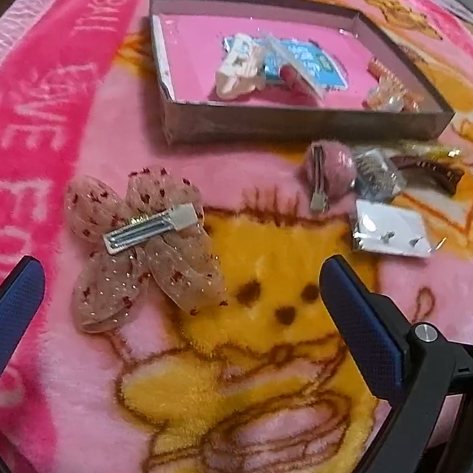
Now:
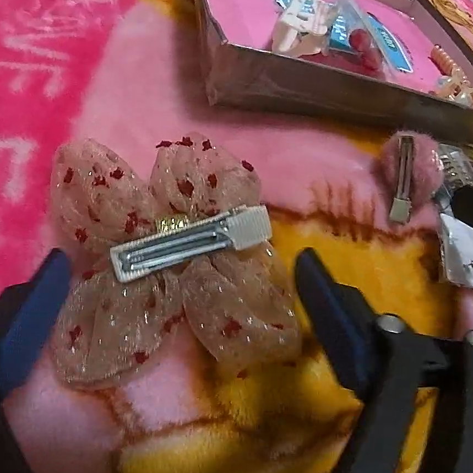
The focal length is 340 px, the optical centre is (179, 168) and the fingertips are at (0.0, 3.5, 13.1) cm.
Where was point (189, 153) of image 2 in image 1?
[148, 177]
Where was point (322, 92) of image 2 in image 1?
[254, 122]
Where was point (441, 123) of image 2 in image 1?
[371, 128]
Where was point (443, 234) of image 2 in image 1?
[356, 216]
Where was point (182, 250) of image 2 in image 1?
[145, 233]
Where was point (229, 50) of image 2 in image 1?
[174, 106]
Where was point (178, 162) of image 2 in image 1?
[142, 184]
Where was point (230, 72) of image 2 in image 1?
[178, 120]
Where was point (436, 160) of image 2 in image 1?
[344, 160]
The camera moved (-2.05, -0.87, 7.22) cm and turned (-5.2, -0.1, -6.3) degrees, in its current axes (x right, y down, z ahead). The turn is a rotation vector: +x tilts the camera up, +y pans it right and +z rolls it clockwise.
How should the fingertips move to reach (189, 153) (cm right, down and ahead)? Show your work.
Same point in image 1: (148, 177)
Lens distortion: small
Without the rotation = (148, 177) rotated by (5.2, 0.1, 6.3) degrees = (149, 143)
Parallax in x = 149 - 189 = -40 px
Pixels from centre = 149 - 179 = -30 px
Depth = (focal length × move right - pixels from centre × move ahead) / parallax = (340 × (-2.05) - (-30) × 7.22) / (-40) = (-697 - (-216.6)) / (-40) = -480.4 / (-40) = 12.0 cm
Right of the camera = (x - centre x) × depth / focal length = (189 - 179) × 12.0 / 340 = 0.4 cm
Down from the camera = (y - centre y) × depth / focal length = (153 - 168) × 12.0 / 340 = -0.5 cm
Offset = (right, down, depth) - fingertips = (0.4, -0.5, 12.0) - (0.0, 3.5, 13.1) = (0.4, -4.0, -1.1) cm
Between the fingers? no
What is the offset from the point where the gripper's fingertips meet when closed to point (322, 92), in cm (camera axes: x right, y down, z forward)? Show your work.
Same point in image 1: (254, 122)
Lens distortion: too large to triangulate
Depth by eye ≈ 16.5 cm
Right of the camera ≈ 7.5 cm
Down from the camera ≈ -4.0 cm
Offset = (right, down, depth) - fingertips = (7.5, -4.0, 16.5) - (0.0, 3.5, 13.1) = (7.5, -7.5, 3.4) cm
Between the fingers? no
